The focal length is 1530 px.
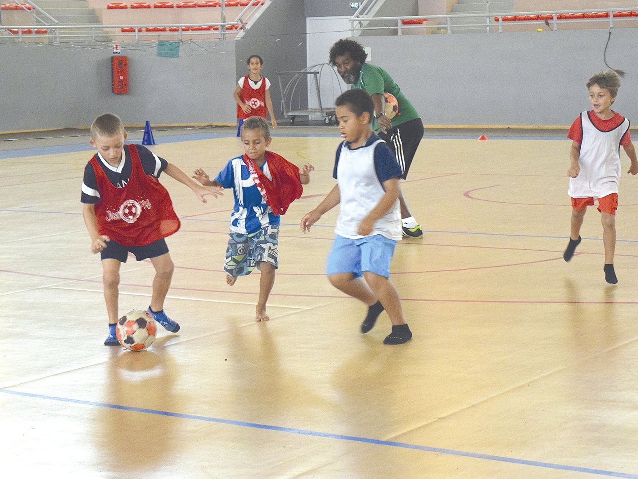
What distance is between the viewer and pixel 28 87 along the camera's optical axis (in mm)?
40360

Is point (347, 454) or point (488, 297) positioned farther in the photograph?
point (488, 297)

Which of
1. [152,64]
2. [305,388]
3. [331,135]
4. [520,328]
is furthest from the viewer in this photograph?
[152,64]

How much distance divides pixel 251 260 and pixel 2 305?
6.14ft

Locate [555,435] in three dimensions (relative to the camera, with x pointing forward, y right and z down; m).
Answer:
(6.18, 0.96, 0.79)

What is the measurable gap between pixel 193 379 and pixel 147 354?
921mm

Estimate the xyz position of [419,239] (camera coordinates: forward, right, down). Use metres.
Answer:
(14.36, 0.94, 0.00)

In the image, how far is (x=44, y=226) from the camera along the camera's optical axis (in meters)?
16.1

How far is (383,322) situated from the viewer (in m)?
9.61

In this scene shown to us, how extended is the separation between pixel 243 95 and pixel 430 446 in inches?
956

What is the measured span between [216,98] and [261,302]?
3430 cm

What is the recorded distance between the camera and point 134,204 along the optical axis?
29.9 ft

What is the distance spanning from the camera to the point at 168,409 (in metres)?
6.99

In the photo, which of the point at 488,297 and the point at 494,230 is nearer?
the point at 488,297

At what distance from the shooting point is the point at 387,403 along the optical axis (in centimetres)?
698

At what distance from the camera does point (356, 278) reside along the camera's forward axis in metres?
9.22

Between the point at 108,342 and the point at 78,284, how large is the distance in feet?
9.00

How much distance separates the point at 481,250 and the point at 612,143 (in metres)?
2.00

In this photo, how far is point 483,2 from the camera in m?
43.2

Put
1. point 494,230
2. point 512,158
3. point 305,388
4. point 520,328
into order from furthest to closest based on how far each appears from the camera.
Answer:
point 512,158
point 494,230
point 520,328
point 305,388

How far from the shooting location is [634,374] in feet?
24.6

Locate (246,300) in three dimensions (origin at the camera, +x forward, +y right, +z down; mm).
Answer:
(10685, -509, 425)

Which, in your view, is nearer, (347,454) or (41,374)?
(347,454)
